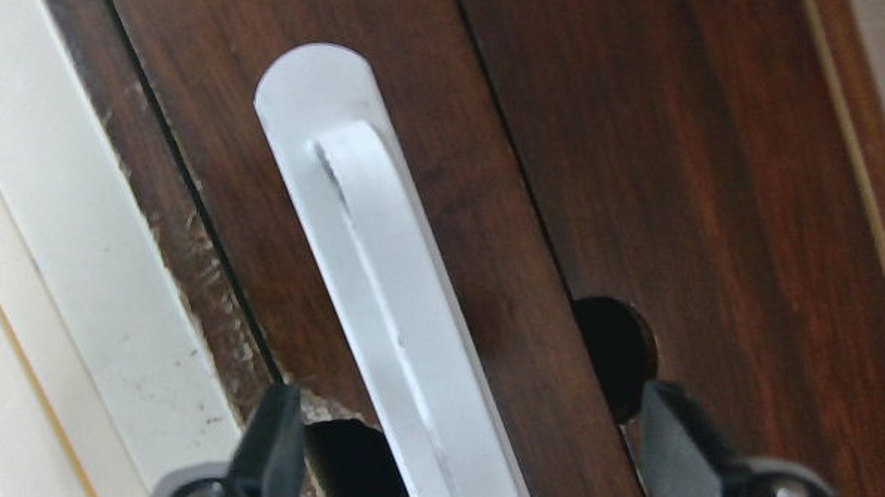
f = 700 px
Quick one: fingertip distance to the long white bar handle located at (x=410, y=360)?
About 0.8 inches from the long white bar handle located at (x=410, y=360).
